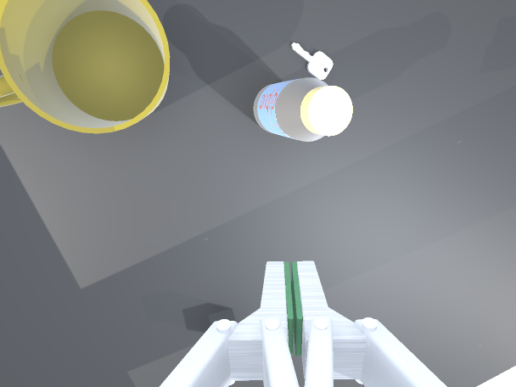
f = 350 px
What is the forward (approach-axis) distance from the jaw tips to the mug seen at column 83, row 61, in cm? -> About 17.1 cm.
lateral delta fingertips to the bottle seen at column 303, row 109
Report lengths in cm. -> Right 1.3 cm.
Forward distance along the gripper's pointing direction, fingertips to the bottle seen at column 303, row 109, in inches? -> About 4.1 in.
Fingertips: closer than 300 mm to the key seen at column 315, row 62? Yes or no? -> Yes.
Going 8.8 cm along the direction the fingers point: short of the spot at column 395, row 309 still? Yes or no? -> Yes.
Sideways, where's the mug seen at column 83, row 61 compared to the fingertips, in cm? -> Left 15.0 cm.
